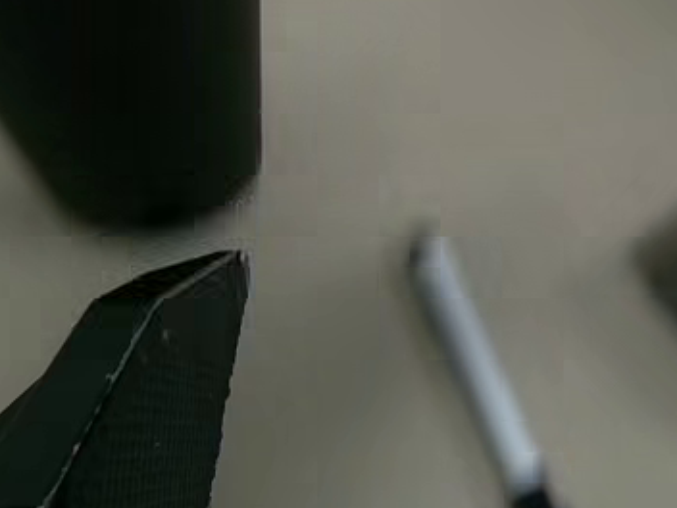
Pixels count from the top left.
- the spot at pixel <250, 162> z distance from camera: 21.4 cm.
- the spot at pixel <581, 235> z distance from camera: 21.8 cm.
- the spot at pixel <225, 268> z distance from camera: 9.9 cm.
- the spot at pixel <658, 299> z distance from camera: 20.8 cm.
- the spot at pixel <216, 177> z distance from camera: 20.6 cm.
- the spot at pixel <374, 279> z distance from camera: 20.8 cm.
